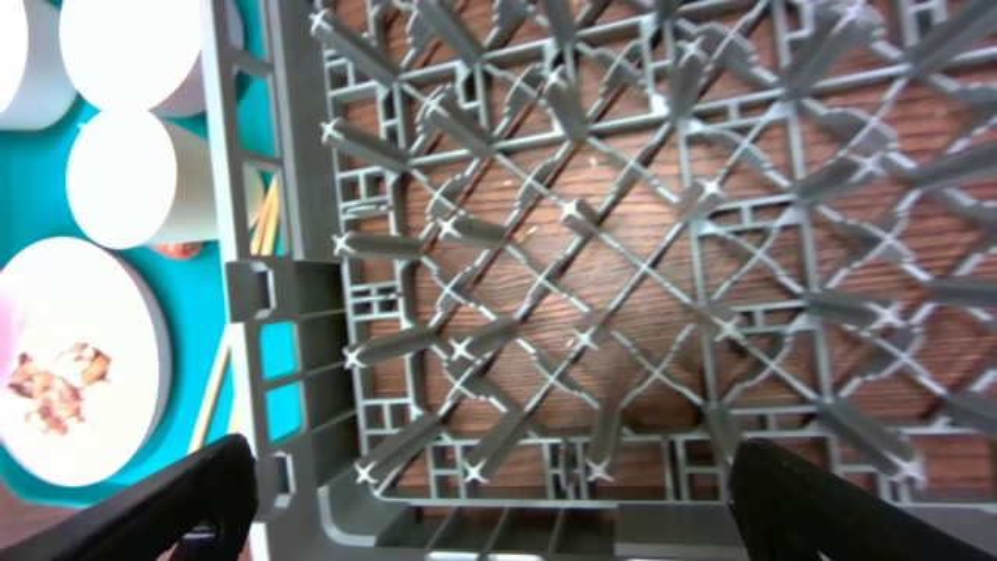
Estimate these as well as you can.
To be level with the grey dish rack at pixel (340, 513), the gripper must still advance 13 cm.
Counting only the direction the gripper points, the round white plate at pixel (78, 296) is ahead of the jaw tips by 27 cm.
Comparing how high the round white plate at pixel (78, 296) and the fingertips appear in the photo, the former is higher.
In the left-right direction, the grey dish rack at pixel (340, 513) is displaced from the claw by 9 cm left.
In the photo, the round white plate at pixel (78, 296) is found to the left of the gripper.
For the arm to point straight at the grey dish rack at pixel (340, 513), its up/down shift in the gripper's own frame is 17 cm down.
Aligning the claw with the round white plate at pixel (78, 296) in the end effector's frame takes 32 cm left and 10 cm down.
